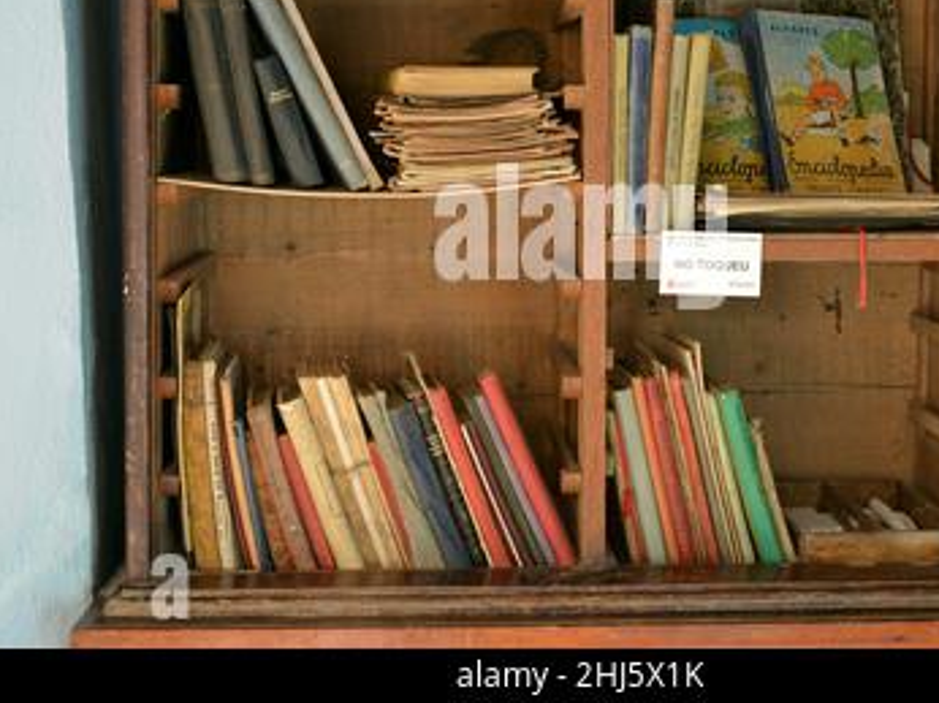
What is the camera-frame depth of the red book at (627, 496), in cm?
213.7
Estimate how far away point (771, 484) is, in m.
2.184
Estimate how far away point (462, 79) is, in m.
2.096
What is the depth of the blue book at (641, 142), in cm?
206.8
